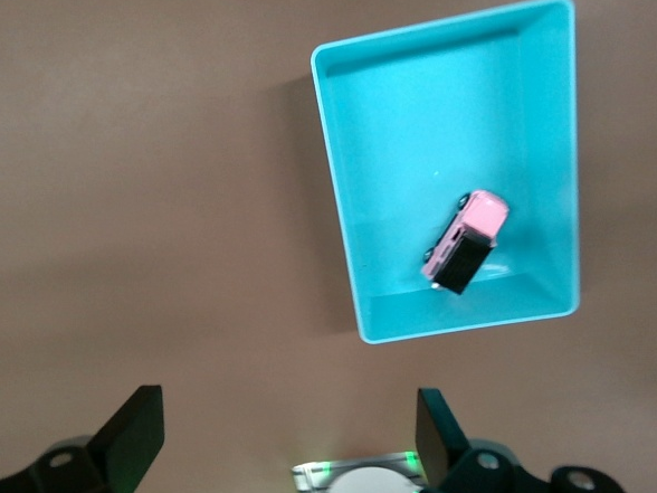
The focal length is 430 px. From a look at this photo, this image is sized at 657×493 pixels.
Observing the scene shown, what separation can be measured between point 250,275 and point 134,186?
190 mm

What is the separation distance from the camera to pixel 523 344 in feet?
1.993

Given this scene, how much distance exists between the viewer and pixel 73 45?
0.502 metres

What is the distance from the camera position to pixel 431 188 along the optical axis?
0.538m

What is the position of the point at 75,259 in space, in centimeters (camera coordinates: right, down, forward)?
(-34.7, 1.8, 58.6)

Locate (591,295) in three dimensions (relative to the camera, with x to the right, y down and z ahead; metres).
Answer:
(0.355, 0.066, 0.583)

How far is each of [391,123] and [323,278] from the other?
220mm

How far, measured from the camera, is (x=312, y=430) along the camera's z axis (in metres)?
0.663

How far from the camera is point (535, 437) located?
65.1 cm

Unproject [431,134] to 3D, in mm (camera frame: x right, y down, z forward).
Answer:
(124, -135, 520)

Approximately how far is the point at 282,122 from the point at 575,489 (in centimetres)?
49.0

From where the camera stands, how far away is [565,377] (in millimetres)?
621

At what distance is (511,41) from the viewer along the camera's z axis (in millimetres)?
471

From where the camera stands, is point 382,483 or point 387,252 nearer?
point 387,252

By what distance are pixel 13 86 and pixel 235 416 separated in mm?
534

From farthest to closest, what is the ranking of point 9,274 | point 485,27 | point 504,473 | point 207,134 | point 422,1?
point 9,274 → point 207,134 → point 422,1 → point 485,27 → point 504,473

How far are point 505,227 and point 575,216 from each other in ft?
0.362

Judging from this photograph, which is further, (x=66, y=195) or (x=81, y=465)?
(x=66, y=195)

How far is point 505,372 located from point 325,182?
37.4cm

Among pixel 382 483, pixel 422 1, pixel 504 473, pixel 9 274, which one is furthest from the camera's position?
pixel 382 483

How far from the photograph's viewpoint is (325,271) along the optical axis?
58.4 cm

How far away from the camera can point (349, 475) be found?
2.145 feet

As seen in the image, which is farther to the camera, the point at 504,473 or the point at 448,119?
the point at 448,119
